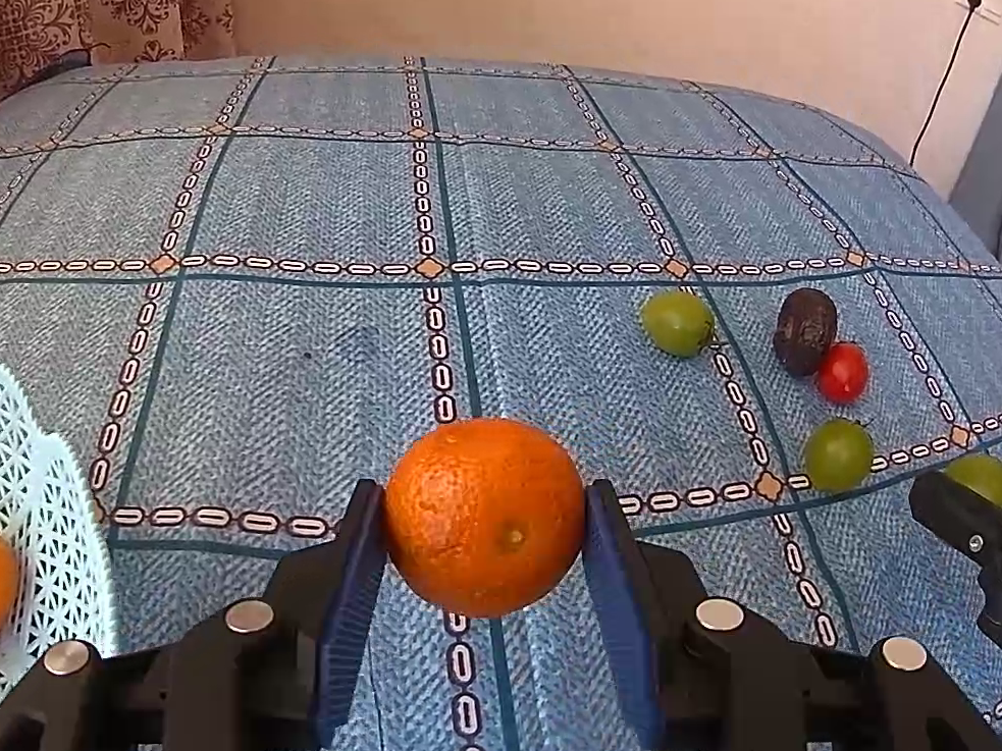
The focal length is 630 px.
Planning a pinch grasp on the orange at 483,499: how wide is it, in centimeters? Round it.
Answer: ~4 cm.
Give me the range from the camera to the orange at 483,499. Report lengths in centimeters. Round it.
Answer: ~11 cm.
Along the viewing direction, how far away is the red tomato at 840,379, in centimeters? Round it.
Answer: ~25 cm.
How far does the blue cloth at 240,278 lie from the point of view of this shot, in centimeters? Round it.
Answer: ~27 cm.
